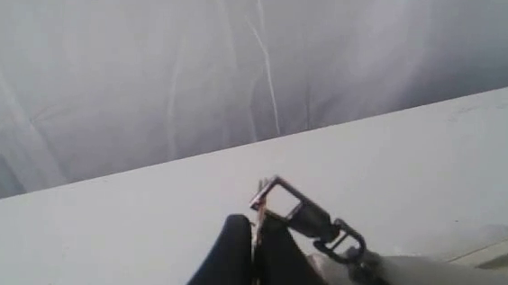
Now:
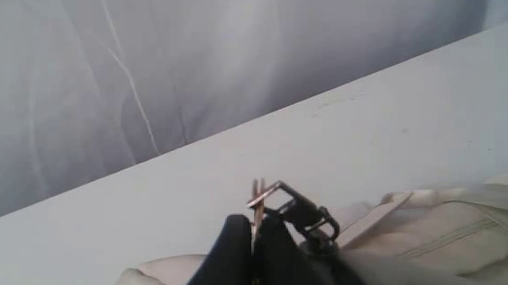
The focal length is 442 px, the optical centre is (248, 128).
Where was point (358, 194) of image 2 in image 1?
[499, 215]
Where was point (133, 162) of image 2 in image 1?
[255, 139]
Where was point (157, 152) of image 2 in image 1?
[279, 133]
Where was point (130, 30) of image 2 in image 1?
[275, 11]
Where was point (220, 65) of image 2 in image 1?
[357, 54]
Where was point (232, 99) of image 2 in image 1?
[363, 91]
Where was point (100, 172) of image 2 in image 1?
[224, 144]
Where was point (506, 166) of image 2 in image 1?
out of view
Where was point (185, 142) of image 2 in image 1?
[308, 128]
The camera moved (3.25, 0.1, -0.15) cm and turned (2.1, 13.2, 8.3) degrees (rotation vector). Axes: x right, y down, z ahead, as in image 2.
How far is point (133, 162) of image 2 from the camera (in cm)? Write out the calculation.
In image 1: (255, 139)
Lens distortion: small
With the camera's turn undone = (255, 139) rotated by (-2.1, -13.2, -8.3) degrees = (155, 162)
Disparity in x = 155 - 133 = 22 px
Pixels from centre = 155 - 248 = -93 px
Depth = (focal length * move right - pixels from centre * move ahead) / disparity = (442 * 3.25 - (-93) * (-0.15)) / 22 = (1436.5 - 13.95) / 22 = 1422.55 / 22 = 64.7 cm
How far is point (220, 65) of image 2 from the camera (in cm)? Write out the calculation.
In image 1: (357, 54)
Lens distortion: small
With the camera's turn undone = (357, 54) rotated by (-2.1, -13.2, -8.3) degrees = (243, 65)
Disparity in x = 243 - 220 = 23 px
Pixels from centre = 243 - 248 = -5 px
Depth = (focal length * move right - pixels from centre * move ahead) / disparity = (442 * 3.25 - (-5) * (-0.15)) / 23 = (1436.5 - 0.75) / 23 = 1435.75 / 23 = 62.4 cm
